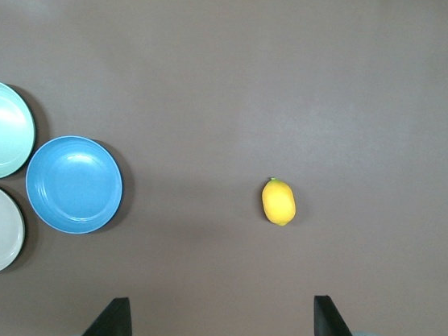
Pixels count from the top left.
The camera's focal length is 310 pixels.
**Q: in the gripper frame, how should the end effector translate to align with the lemon, in centimetres?**
right 7.4 cm and up 0.1 cm

**Robot, how far forward along the tool axis is the lemon from your fingertips, in centimetres?**
40.1 cm

